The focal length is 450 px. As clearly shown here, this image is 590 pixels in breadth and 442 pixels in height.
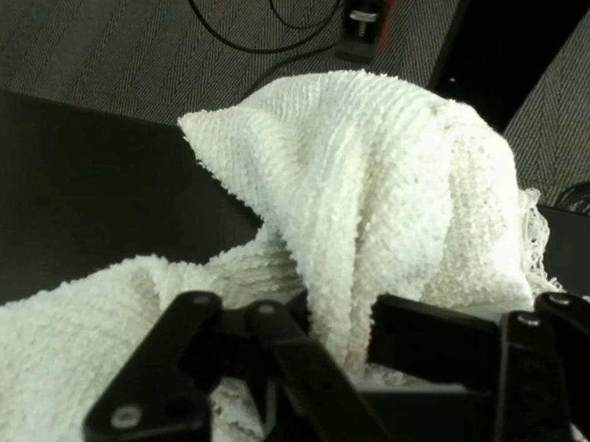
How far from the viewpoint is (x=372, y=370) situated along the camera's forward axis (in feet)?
0.46

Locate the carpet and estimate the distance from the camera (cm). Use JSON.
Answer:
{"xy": [110, 68], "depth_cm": 115.6}

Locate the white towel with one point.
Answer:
(368, 185)

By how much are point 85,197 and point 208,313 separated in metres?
0.12

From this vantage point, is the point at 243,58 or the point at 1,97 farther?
the point at 243,58

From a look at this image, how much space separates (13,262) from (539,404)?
7.81 inches

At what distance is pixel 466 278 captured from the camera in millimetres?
144

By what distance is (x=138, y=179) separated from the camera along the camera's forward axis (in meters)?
0.20

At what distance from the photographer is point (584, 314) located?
0.12 meters

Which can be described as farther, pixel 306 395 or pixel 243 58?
pixel 243 58

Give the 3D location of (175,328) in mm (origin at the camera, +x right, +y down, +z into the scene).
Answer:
(-29, 26, 109)

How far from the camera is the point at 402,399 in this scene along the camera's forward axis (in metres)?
0.09

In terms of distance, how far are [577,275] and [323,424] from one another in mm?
145

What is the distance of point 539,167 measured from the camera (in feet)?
3.30

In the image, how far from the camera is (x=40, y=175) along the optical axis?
8.03 inches

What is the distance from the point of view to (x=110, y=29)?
3.953ft

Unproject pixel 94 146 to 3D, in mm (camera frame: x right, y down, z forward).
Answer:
(-96, -36, 209)

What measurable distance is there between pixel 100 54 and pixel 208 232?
118.6cm

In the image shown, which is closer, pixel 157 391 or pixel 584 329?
pixel 157 391
